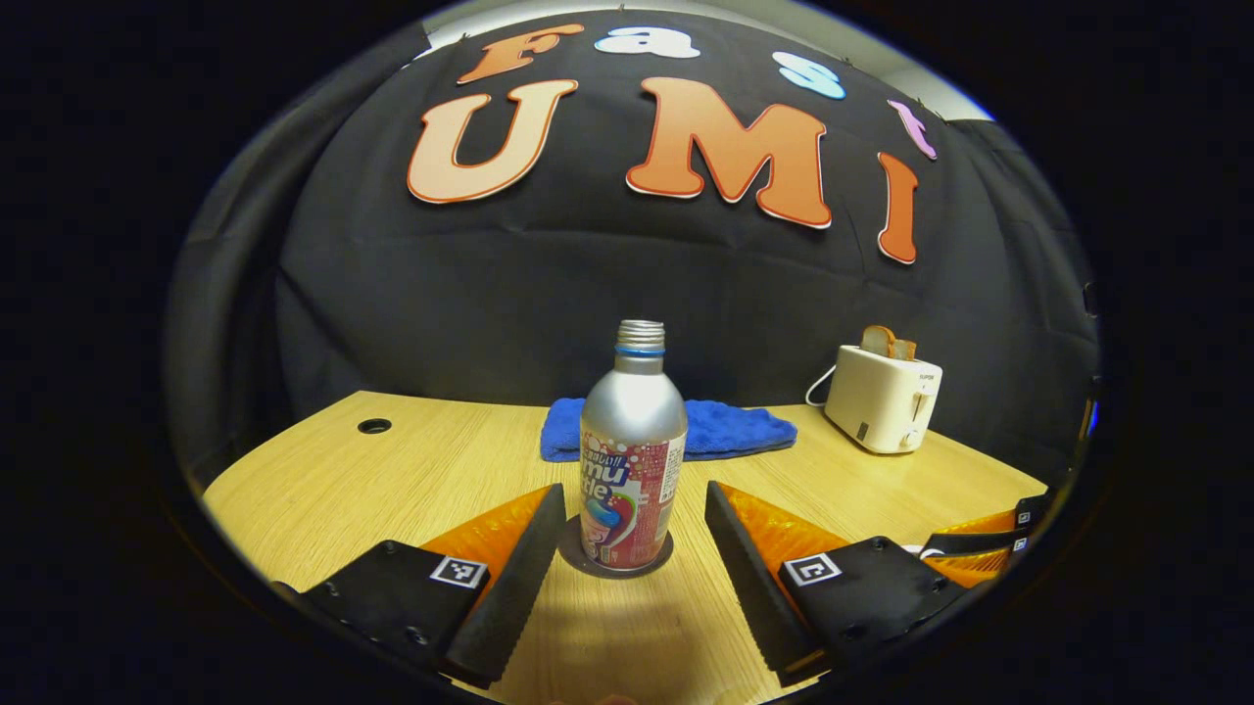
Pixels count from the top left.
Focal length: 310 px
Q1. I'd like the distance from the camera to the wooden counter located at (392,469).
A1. 23.5 cm

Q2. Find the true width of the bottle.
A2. 5.2 cm

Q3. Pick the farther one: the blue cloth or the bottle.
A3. the blue cloth

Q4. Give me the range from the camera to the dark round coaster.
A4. 16.0 cm

